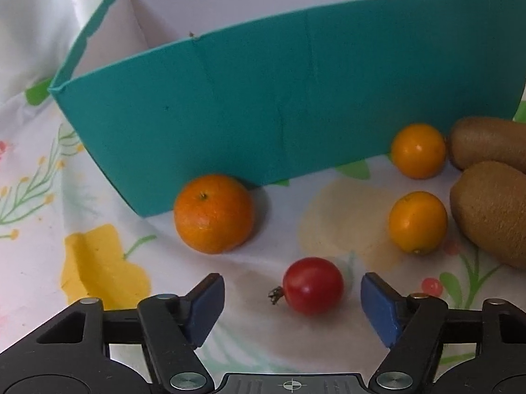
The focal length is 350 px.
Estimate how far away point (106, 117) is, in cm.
15.2
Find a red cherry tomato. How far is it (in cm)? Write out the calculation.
Pixel: (313, 285)
Edge pixels: (285, 299), (341, 273)
Apparent span = sqrt((341 - 285)**2 + (299 - 273)**2) = 62 px
True span ~ 2.9 cm
Depth = focal length * true span / apparent span = 350 * 2.9 / 62 = 16.4 cm
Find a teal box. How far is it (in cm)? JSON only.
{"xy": [290, 92], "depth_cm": 16.7}
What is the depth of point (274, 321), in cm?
16.7
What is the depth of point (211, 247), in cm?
18.0
